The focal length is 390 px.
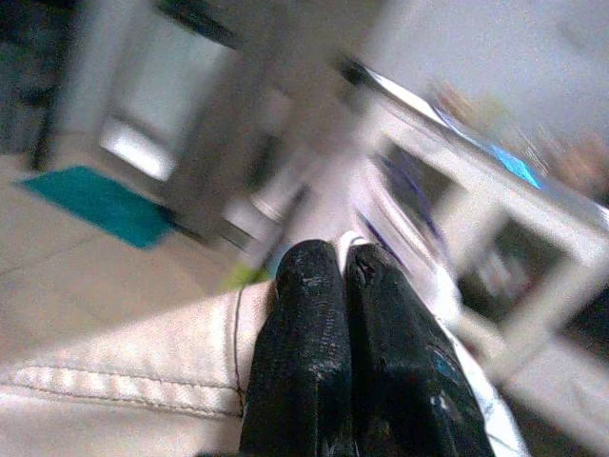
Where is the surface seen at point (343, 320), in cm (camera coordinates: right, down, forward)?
(0.6, 1.6, 6.7)

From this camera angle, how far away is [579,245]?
0.94 m

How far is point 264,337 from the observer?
0.06 m

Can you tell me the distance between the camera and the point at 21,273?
37.01 inches

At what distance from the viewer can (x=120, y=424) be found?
9.7 centimetres

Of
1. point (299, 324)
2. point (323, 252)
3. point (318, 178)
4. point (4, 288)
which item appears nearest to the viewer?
point (299, 324)

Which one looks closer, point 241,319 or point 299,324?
point 299,324

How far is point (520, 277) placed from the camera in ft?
3.33

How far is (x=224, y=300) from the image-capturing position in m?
0.10

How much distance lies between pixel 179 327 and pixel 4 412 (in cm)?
6.0

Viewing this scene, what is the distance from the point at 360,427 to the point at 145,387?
0.188 ft

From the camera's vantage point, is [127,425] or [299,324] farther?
[127,425]

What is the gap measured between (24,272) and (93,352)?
3.500 feet

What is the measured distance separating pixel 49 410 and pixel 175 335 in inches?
1.78

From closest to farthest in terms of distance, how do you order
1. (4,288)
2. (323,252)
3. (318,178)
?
1. (323,252)
2. (318,178)
3. (4,288)

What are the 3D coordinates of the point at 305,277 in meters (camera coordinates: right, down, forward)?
(0.000, 0.009, 0.074)

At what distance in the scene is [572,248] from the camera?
95.2 cm

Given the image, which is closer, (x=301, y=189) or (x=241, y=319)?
(x=241, y=319)

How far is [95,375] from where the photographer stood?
0.10m

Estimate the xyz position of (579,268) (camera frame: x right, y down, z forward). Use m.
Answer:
(0.665, 0.097, 0.942)

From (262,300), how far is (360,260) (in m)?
0.03

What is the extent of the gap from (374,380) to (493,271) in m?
1.08

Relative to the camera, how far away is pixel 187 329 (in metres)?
0.09
